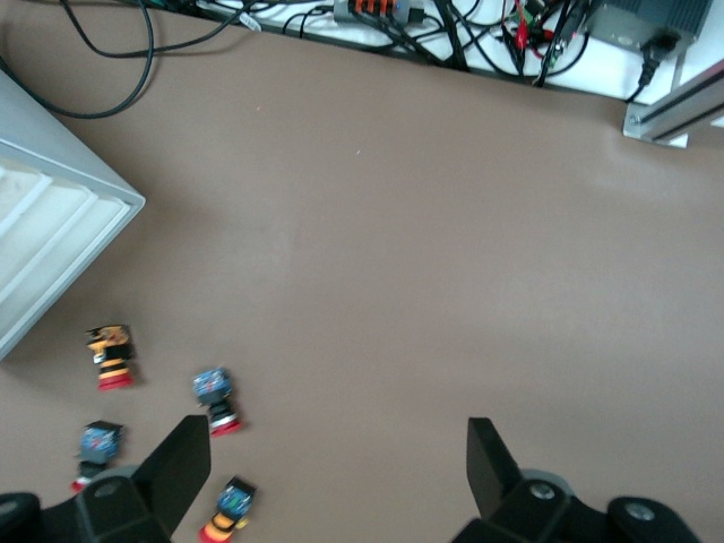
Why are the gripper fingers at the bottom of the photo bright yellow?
They are black, not yellow.
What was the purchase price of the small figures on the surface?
The photo cannot show that.
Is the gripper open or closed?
It is open.
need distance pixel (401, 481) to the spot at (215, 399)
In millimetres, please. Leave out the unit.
249
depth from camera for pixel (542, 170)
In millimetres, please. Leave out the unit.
551
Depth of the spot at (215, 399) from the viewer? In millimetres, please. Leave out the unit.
519
